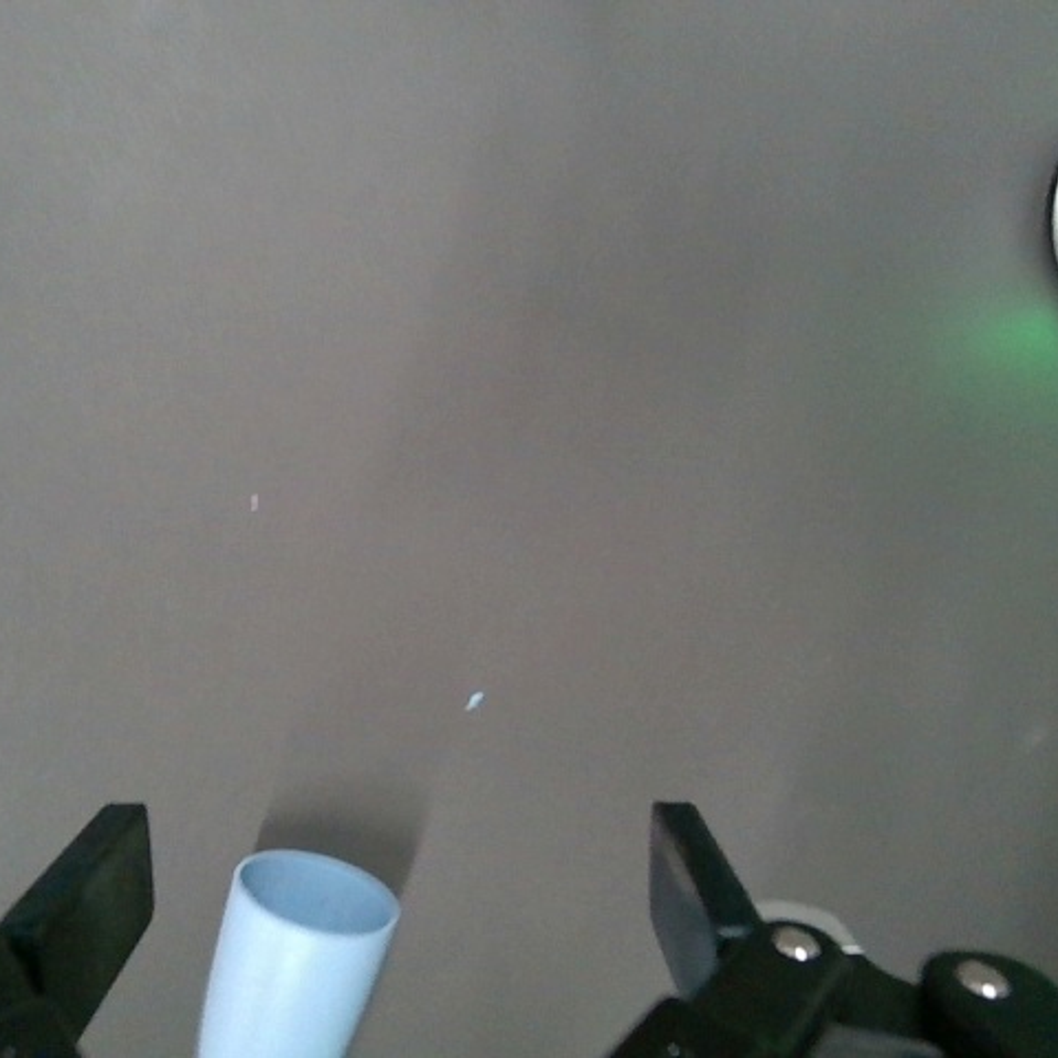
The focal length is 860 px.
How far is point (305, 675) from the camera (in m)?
0.433
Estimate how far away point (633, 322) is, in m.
0.488
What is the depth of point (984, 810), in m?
0.546
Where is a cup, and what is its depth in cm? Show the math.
Position in the image: (325, 946)
Edges: (216, 944), (374, 984)
Span in pixels = √((374 - 216)² + (984 - 944)²) = 163 px
Physical span ≈ 7.1 cm
Depth = focal length · physical span / span in pixels = 860 · 7.1 / 163 = 37.5 cm
